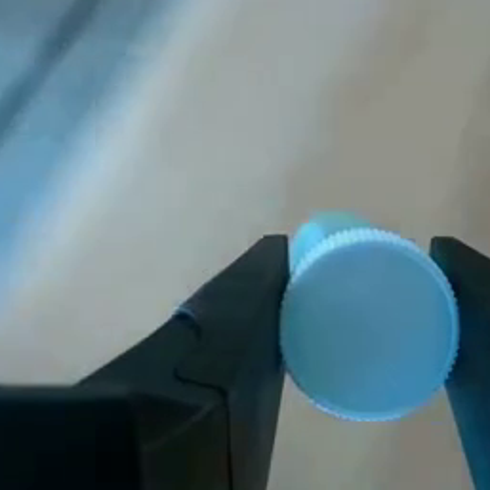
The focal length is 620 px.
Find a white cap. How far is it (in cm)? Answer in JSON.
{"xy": [365, 325], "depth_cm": 8.7}
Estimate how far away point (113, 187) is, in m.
0.33
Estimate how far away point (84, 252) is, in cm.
30.8
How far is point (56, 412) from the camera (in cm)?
3.4
